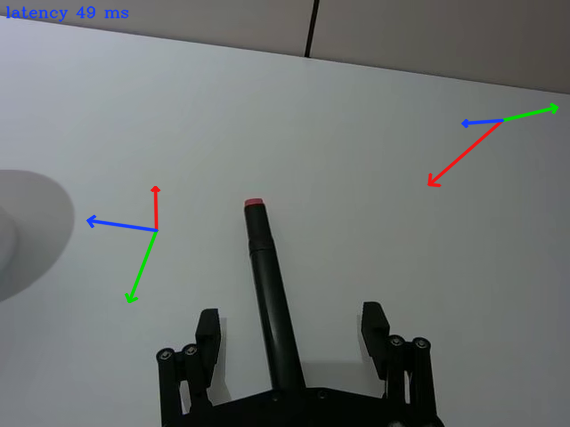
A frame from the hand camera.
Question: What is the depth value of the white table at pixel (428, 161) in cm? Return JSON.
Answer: {"estimate_cm": 28.9}

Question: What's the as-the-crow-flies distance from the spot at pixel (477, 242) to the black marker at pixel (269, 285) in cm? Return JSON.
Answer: {"estimate_cm": 15.9}

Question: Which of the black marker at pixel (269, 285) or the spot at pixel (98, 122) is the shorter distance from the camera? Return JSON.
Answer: {"estimate": "black marker at pixel (269, 285)"}

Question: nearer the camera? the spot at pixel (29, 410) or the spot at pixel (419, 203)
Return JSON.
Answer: {"estimate": "spot at pixel (29, 410)"}

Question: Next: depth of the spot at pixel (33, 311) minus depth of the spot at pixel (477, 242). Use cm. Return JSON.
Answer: {"estimate_cm": -5.9}

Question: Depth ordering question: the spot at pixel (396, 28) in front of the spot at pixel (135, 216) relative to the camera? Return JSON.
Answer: {"estimate": false}

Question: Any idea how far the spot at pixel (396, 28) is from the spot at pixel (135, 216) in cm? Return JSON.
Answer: {"estimate_cm": 28.1}

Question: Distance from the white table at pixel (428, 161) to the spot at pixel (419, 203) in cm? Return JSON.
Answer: {"estimate_cm": 4.6}

